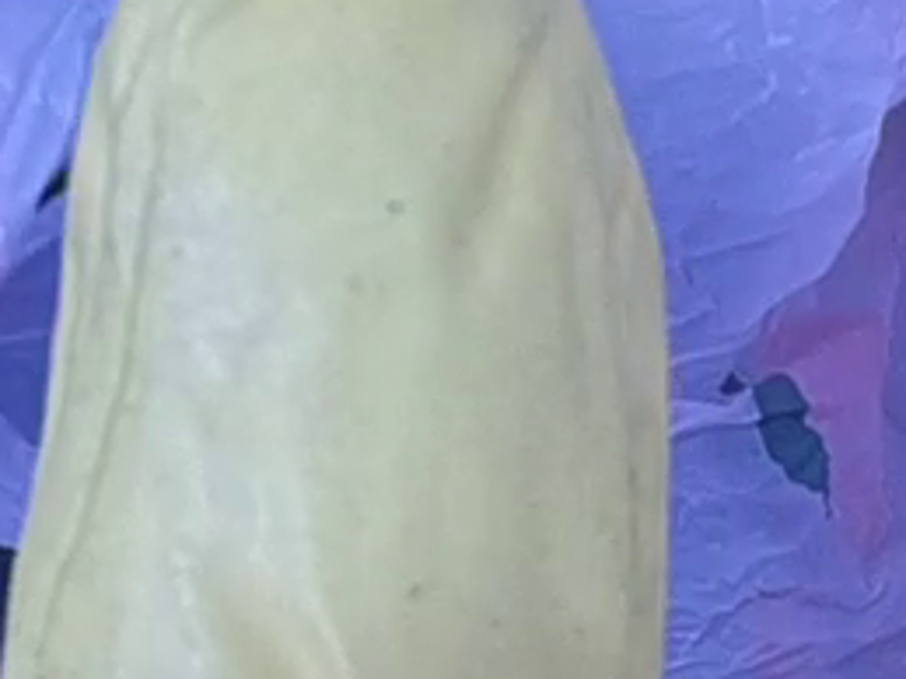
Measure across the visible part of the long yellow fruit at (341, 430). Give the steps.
Actual size ≈ 3.7 cm
Edges: (51, 414), (666, 448)
Apparent size = √((666 - 51)² + (448 - 414)²) = 616 px
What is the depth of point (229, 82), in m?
0.069
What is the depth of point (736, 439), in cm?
29.0
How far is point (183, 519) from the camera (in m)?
0.061
